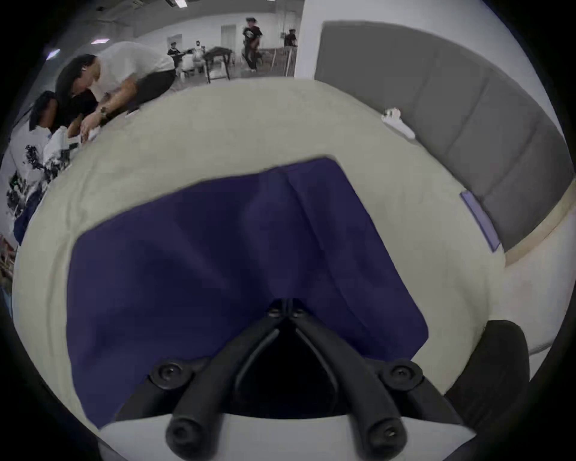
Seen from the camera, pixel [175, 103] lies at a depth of 30.1 cm.
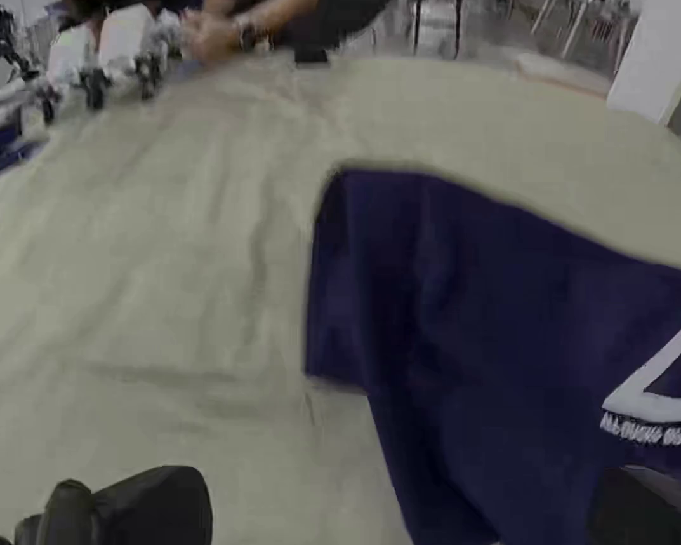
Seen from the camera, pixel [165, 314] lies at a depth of 26.3 cm.
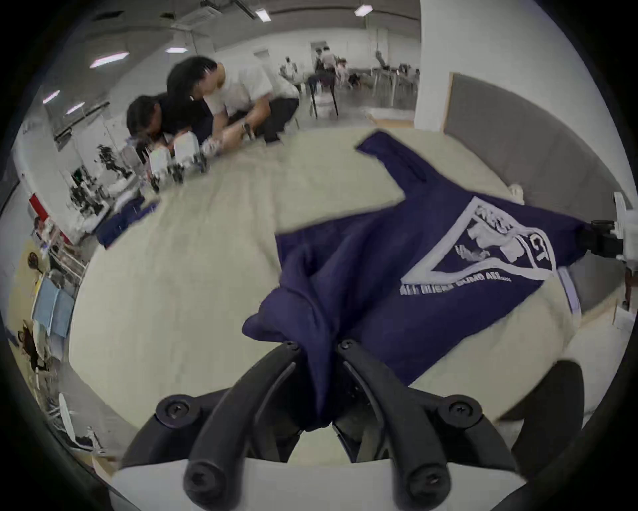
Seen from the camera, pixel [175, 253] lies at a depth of 39.8 cm.
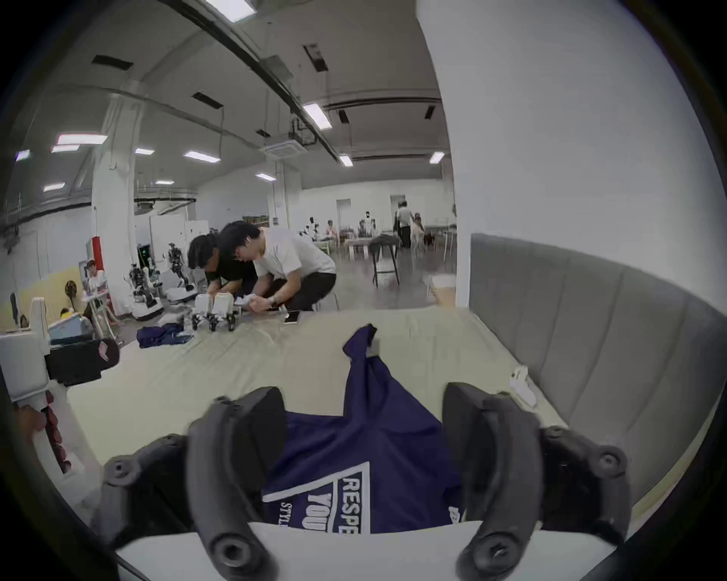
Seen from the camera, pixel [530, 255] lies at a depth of 50.9 cm.
